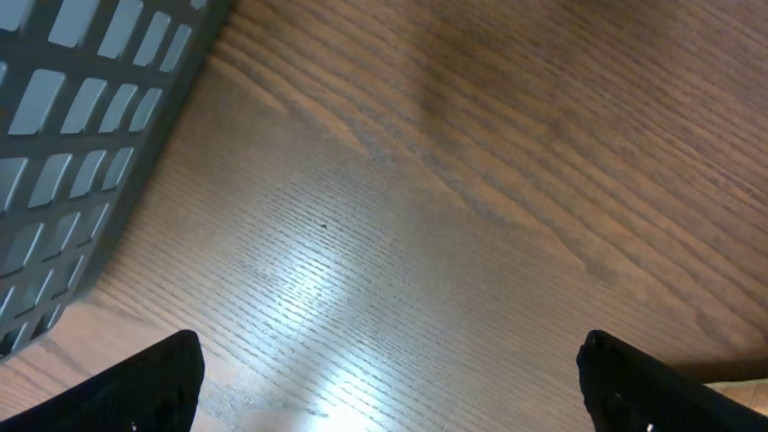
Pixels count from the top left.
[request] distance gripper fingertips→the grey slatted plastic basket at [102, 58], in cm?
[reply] 15.9cm
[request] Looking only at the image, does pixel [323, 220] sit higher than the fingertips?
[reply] yes
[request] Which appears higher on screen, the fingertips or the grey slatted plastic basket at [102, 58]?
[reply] the grey slatted plastic basket at [102, 58]
